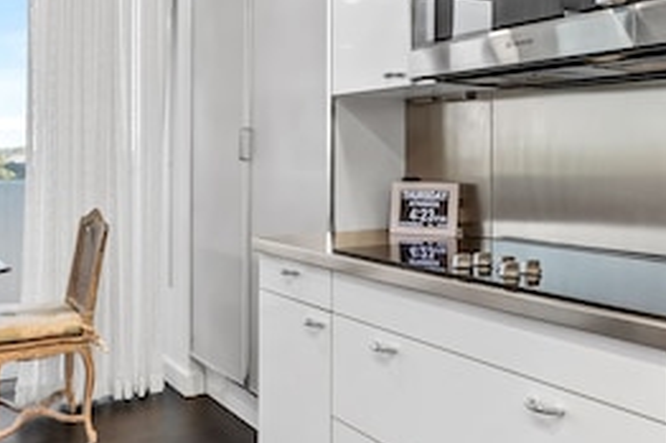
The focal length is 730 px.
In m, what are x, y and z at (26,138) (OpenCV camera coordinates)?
(-1.56, -0.42, 3.54)

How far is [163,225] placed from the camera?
3.95 meters

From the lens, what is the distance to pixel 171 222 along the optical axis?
13.0 feet

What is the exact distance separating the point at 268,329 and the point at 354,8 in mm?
1136

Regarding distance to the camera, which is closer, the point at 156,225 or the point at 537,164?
the point at 537,164

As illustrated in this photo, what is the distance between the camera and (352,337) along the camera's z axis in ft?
6.94

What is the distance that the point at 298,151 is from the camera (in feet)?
9.59

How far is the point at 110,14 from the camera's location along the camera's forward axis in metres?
3.59

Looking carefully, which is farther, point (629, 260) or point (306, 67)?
point (306, 67)

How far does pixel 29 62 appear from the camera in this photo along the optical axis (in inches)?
135

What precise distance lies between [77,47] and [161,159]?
0.75 metres

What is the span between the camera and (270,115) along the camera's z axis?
309 cm

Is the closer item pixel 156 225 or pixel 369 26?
pixel 369 26

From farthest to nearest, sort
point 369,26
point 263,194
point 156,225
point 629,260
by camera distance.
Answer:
point 156,225 → point 263,194 → point 369,26 → point 629,260

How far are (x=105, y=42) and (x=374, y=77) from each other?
5.94ft

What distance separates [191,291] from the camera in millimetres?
3829

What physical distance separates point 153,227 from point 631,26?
279cm

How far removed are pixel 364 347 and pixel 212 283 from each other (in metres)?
1.68

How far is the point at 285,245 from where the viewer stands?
2.38 metres

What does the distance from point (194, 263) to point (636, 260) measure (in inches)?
92.2

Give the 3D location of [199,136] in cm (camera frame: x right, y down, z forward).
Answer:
(-71, -45, 375)

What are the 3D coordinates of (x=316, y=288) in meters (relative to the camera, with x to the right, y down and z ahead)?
(-0.06, 0.20, 2.26)

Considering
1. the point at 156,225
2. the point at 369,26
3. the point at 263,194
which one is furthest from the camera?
the point at 156,225
